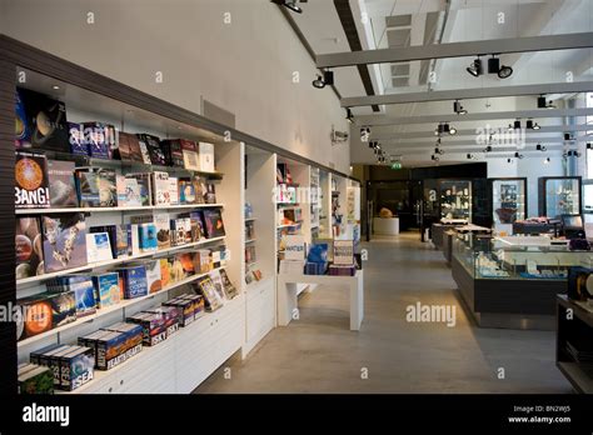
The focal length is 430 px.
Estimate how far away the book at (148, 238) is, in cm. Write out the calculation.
Opposite edges: (147, 222), (148, 250)
True span ≈ 22.4 cm
Apparent span = sqrt((148 - 147)^2 + (250 - 222)^2) = 28 px
Depth = focal length * true span / apparent span = 430 * 22.4 / 28 = 344.0 cm
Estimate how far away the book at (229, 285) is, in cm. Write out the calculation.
Opposite edges: (220, 270), (233, 297)
True span ≈ 33.5 cm
Apparent span = sqrt((233 - 220)^2 + (297 - 270)^2) = 30 px
Depth = focal length * true span / apparent span = 430 * 33.5 / 30 = 480.2 cm
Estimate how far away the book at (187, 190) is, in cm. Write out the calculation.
Opposite edges: (187, 180), (187, 203)
True span ≈ 22.7 cm
Apparent span = 203 - 180 = 23 px
Depth = focal length * true span / apparent span = 430 * 22.7 / 23 = 424.4 cm
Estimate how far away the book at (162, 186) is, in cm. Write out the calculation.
Opposite edges: (160, 171), (162, 205)
True span ≈ 28.7 cm
Apparent span = sqrt((162 - 160)^2 + (205 - 171)^2) = 34 px
Depth = focal length * true span / apparent span = 430 * 28.7 / 34 = 363.0 cm
